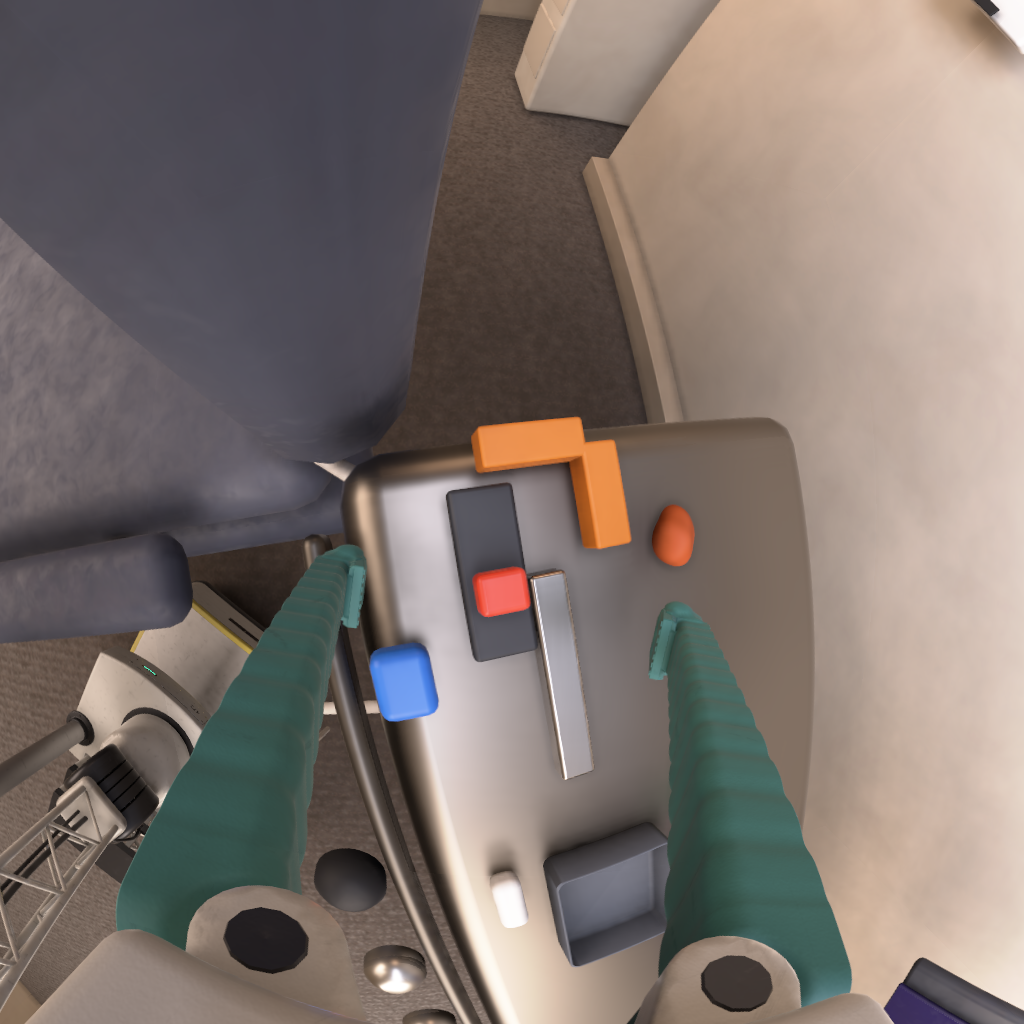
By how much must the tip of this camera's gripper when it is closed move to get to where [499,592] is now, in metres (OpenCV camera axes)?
(-0.007, -0.010, 0.016)

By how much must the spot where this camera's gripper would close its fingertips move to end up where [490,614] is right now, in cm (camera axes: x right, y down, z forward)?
(-1.3, 0.6, 1.4)

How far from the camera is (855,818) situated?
33.93 inches

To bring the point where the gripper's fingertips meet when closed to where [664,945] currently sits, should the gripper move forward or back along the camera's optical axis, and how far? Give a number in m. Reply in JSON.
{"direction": "back", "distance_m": 0.238}

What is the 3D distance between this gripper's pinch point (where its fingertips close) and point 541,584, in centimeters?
5.5

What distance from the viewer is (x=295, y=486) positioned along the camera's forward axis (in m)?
0.577

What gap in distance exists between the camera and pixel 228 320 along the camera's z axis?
0.508 feet

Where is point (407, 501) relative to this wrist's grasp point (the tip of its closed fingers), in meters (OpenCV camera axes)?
(-0.078, -0.072, 0.052)

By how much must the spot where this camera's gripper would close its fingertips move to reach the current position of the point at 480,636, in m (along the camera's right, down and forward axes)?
(-0.022, 0.027, 0.036)

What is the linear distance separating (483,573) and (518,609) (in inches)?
1.37

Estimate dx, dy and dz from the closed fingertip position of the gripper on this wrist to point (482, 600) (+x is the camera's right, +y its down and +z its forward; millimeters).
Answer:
(-19, -4, 14)

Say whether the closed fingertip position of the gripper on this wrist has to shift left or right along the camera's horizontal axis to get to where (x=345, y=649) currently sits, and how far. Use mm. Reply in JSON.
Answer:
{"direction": "left", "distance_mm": 126}

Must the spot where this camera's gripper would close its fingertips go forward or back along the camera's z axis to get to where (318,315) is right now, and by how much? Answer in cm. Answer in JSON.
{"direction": "back", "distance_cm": 10.5}

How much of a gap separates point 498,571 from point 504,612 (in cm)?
2.9

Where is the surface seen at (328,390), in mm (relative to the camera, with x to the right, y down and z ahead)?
(-124, -82, 291)

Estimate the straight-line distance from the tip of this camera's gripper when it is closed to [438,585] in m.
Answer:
0.078

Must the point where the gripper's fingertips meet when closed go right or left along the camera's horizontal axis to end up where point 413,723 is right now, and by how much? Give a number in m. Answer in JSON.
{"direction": "left", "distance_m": 0.078}

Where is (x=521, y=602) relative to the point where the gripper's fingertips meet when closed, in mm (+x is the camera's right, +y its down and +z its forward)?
(8, -2, 19)

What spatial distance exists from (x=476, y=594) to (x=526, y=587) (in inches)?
1.38

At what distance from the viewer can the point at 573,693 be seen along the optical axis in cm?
34.6
